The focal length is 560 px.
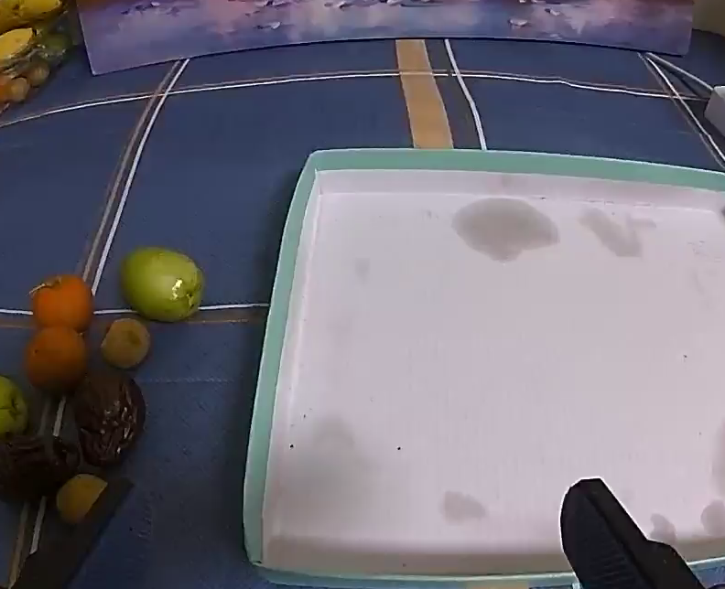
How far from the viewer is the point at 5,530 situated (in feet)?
0.68

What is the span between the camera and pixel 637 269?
285 mm

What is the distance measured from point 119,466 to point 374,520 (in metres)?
0.12

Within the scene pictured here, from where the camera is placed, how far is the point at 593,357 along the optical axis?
0.825ft

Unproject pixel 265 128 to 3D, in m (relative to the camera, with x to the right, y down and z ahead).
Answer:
(-0.067, -0.116, 0.374)

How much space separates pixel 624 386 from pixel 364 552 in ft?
0.46

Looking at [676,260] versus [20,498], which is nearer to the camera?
[20,498]

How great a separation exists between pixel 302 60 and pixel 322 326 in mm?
273

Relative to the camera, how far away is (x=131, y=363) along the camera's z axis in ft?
0.84

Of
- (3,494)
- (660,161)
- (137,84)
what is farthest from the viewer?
(137,84)

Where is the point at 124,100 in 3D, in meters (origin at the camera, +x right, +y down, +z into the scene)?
(-0.197, -0.165, 0.419)

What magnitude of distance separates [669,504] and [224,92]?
1.319 feet

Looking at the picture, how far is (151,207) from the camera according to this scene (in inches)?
13.08

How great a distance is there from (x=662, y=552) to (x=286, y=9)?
48.0 cm

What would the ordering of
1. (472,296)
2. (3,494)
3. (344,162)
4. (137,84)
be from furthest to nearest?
(137,84) → (344,162) → (472,296) → (3,494)

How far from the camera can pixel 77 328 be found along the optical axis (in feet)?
0.87

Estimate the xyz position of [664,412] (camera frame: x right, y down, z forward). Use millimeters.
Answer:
(141, 53, 230)

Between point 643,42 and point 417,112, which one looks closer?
point 417,112

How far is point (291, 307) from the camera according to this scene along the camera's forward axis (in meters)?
0.26

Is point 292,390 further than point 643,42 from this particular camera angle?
No

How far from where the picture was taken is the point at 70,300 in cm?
26.2

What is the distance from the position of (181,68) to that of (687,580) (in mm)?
500

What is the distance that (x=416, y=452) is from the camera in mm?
227
